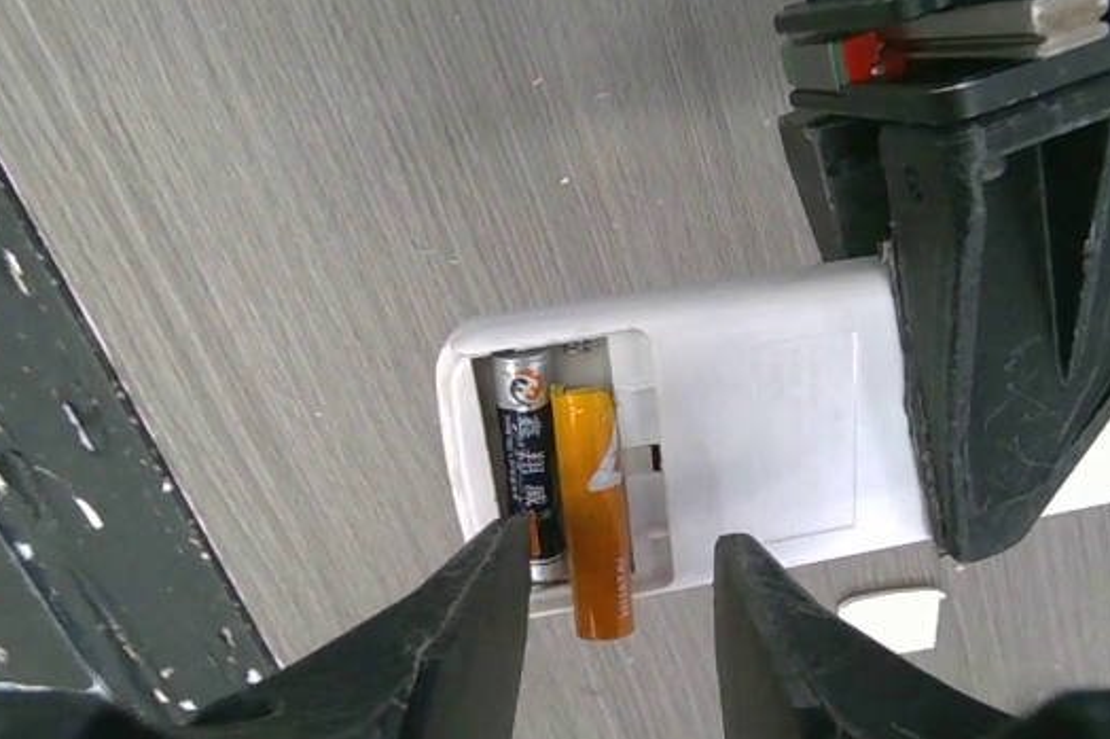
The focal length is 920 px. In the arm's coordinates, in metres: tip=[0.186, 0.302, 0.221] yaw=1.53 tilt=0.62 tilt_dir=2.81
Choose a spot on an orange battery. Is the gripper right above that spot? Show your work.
Orange battery: pixel (596, 524)
Where the gripper would land: (610, 525)
Gap right in the picture ~ -0.002 m
Gap up in the picture ~ 0.000 m
Picture right, in the arm's axes = (cos(yaw), sin(yaw)) = (cos(1.53), sin(1.53)) = (0.041, 0.999)
Picture up, in the arm's axes = (-sin(yaw), cos(yaw)) = (-0.999, 0.041)
Move = gap right * picture right + gap up * picture up = -0.002 * (0.041, 0.999) + 0.000 * (-0.999, 0.041) = (0.000, -0.002) m
Goal = tip + move = (0.186, 0.302) + (0.000, -0.002) = (0.186, 0.300) m
Distance to move = sqrt(0.000**2 + (-0.002)**2) = 0.002 m
Lined up (within 0.02 m)? 0.002 < 0.02, so yes
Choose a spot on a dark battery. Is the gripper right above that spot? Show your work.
Dark battery: pixel (522, 369)
Where the gripper would land: (610, 525)
Gap right in the picture ~ -0.014 m
Gap up in the picture ~ 0.027 m
Picture right, in the arm's axes = (cos(yaw), sin(yaw)) = (cos(1.53), sin(1.53)) = (0.041, 0.999)
Picture up, in the arm's axes = (-sin(yaw), cos(yaw)) = (-0.999, 0.041)
Move = gap right * picture right + gap up * picture up = -0.014 * (0.041, 0.999) + 0.027 * (-0.999, 0.041) = (-0.028, -0.013) m
Goal = tip + move = (0.186, 0.302) + (-0.028, -0.013) = (0.158, 0.289) m
Distance to move = sqrt((-0.028)**2 + (-0.013)**2) = 0.031 m
Lined up (within 0.02 m)? 0.031 >= 0.02, so no
